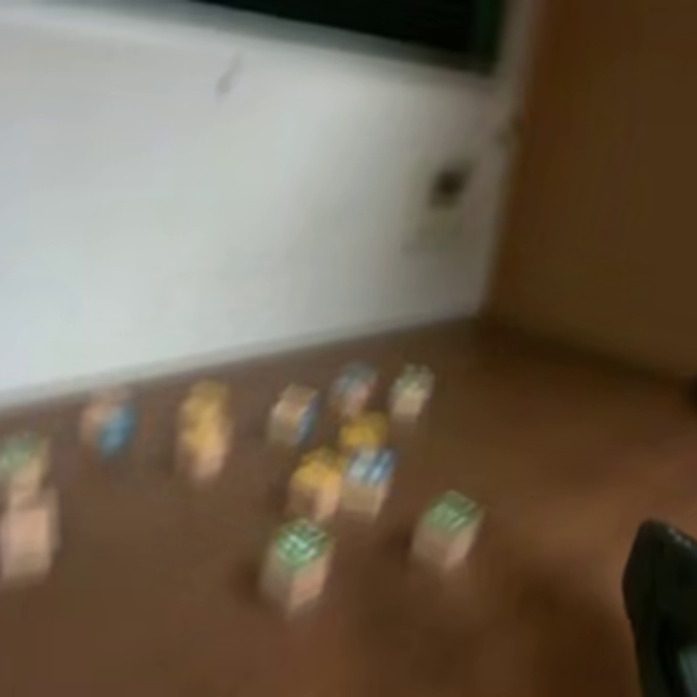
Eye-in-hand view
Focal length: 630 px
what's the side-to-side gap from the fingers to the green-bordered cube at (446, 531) Right by 0.120 m.
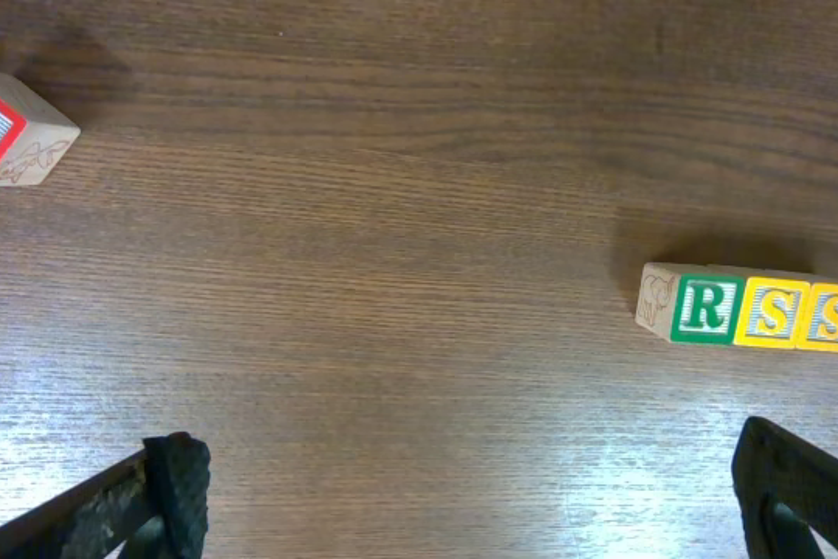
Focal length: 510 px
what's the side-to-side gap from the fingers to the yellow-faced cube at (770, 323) Right by 0.136 m.
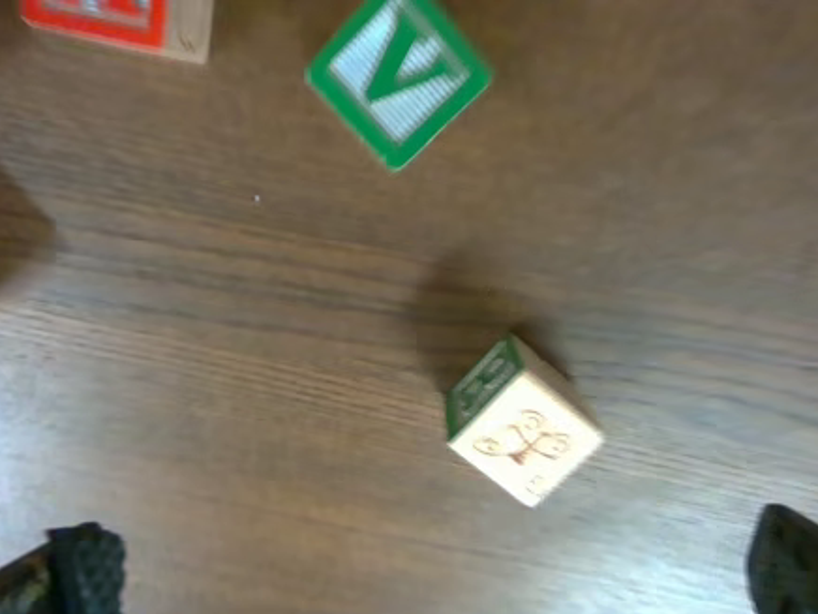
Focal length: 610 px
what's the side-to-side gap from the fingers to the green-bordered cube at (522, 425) Right by 0.028 m.
